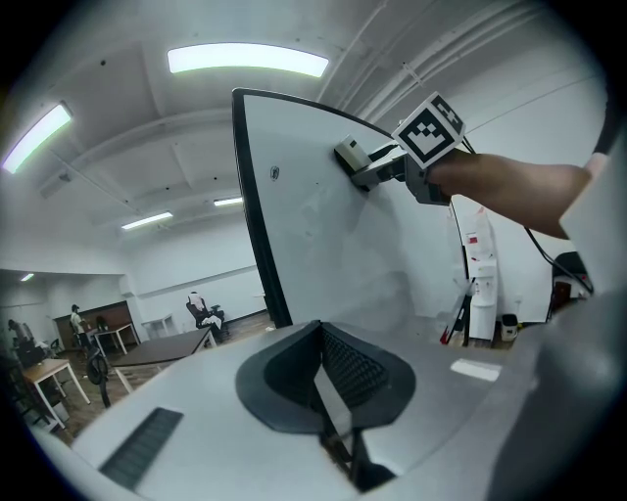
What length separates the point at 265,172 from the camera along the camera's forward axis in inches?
7.66

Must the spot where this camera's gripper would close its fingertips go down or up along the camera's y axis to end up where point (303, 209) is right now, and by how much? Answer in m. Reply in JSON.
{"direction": "up", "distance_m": 0.112}

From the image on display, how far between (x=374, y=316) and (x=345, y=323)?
73mm

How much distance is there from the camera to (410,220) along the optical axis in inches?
15.01

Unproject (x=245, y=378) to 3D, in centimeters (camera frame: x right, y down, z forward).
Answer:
(-2.9, 5.4, 4.7)

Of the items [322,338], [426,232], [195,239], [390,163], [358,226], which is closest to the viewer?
[322,338]

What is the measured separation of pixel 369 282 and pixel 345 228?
0.358 feet

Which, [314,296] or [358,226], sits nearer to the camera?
[314,296]

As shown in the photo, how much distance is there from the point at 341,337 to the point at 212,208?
4.76m

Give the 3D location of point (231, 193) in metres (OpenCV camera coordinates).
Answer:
(-2.087, -1.409, 3.303)

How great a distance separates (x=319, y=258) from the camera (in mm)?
217

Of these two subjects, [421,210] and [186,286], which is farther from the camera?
[186,286]

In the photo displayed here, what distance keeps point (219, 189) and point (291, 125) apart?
377.9 centimetres

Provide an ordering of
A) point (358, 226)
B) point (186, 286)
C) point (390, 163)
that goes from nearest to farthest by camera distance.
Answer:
point (390, 163), point (358, 226), point (186, 286)

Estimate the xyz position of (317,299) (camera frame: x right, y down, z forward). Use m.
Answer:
(0.004, 0.072, 0.205)

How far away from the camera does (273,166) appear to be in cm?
20.2

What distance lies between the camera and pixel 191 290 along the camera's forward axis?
3322 mm

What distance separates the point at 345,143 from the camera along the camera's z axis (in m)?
0.25

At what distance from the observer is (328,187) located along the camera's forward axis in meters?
0.25

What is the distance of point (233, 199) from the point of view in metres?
2.89

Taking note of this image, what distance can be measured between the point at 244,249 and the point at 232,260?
48.4 cm

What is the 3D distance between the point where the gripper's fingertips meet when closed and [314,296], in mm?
95

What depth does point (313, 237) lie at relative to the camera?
21.6 cm

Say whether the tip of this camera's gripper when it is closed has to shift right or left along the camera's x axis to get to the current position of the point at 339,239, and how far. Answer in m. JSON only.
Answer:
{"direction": "right", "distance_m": 0.032}

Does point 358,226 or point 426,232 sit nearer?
point 358,226

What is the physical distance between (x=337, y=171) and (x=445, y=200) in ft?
0.67

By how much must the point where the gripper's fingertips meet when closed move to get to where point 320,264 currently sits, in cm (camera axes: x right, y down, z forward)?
(0.1, -3.1, 10.6)
